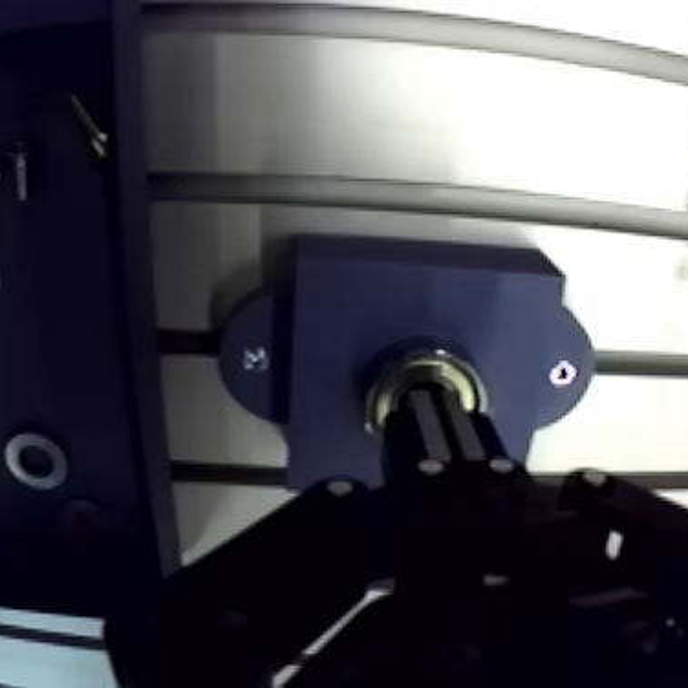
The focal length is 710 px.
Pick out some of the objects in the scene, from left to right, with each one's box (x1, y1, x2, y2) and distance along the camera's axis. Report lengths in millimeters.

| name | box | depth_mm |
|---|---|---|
| metal washer | [4, 432, 68, 490] | 228 |
| metal screw | [11, 141, 29, 201] | 180 |
| metal screw | [242, 346, 271, 373] | 211 |
| blue square block | [285, 236, 595, 489] | 188 |
| metal screw | [549, 360, 578, 388] | 215 |

